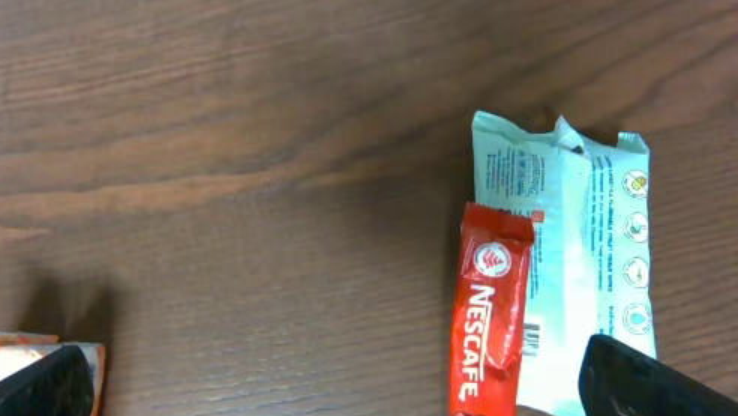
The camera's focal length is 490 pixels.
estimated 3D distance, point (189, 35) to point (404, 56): 12.5 centimeters
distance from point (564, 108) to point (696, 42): 7.6 centimeters
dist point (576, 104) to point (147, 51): 23.8 centimeters
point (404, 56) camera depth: 26.7 centimeters
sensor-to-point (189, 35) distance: 27.5 centimeters
